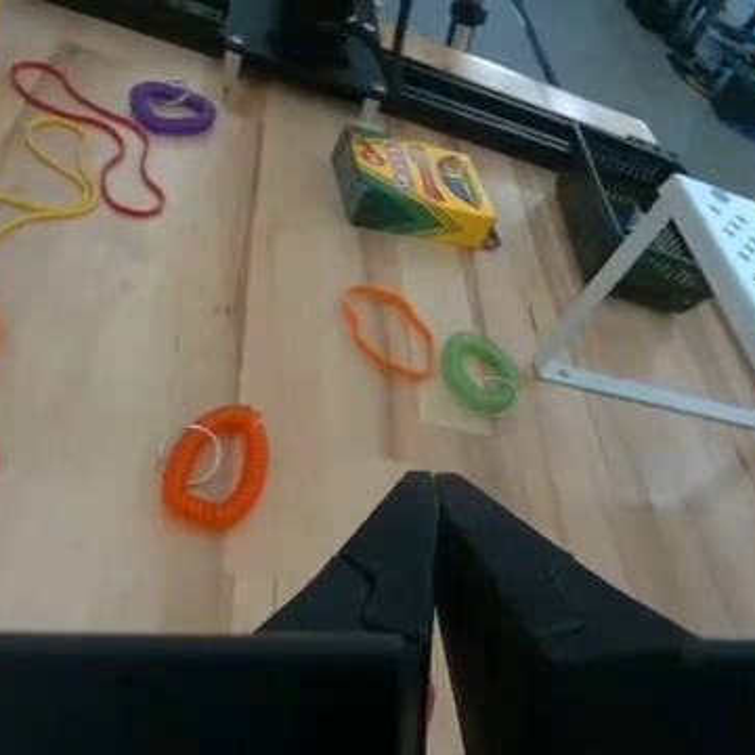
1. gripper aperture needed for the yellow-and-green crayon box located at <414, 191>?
Approx. 10.6 centimeters.
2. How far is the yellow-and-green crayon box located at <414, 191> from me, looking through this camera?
Approx. 43.1 centimeters.
